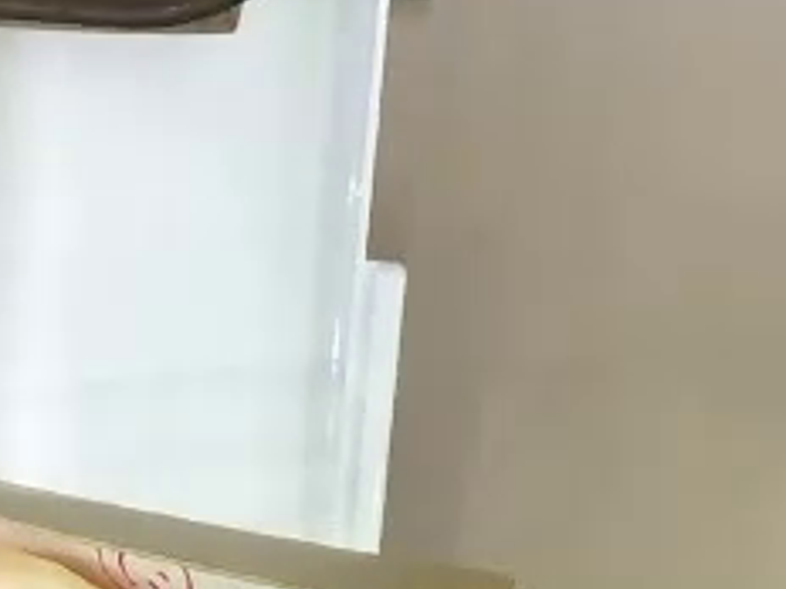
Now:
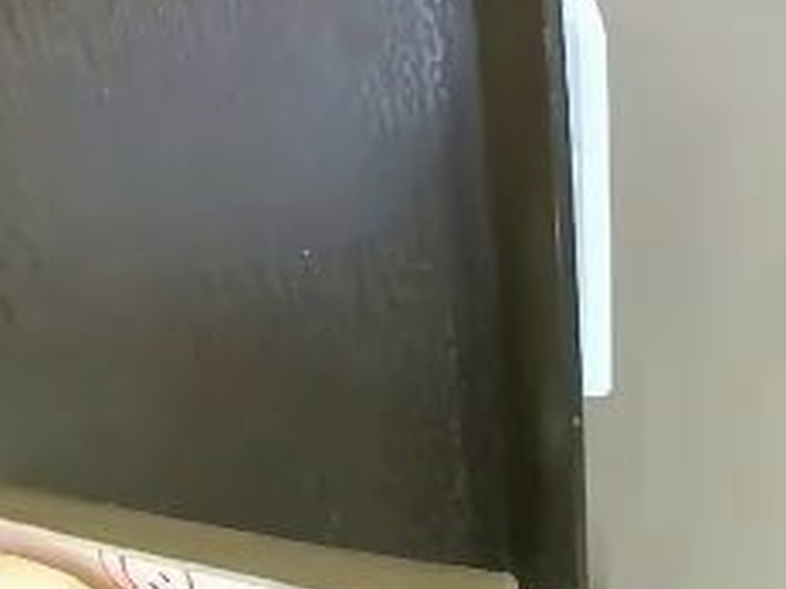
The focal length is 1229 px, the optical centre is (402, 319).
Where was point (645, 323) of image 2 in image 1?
out of view
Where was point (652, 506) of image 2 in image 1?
[462, 160]
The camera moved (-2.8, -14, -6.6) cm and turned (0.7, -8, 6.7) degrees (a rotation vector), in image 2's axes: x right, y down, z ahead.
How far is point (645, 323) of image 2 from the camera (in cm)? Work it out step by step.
Same point in image 1: out of view, so can't triangulate
Depth ≈ 49.5 cm
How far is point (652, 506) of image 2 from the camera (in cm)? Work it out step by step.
Same point in image 1: (462, 160)
Lens distortion: small
With the camera's turn undone = (462, 160) rotated by (-0.7, 8, -6.7) degrees = (617, 157)
Shift in y = 157 - 506 = -349 px
Pixels from centre = 157 - 319 = -162 px
Depth = (focal length · move down - pixels from centre · move ahead) / shift = (1229 · (-14) - (-162) · (-6.6)) / (-349) = (-17206 - 1069.2) / (-349) = -18275.2 / (-349) = 52.4 cm
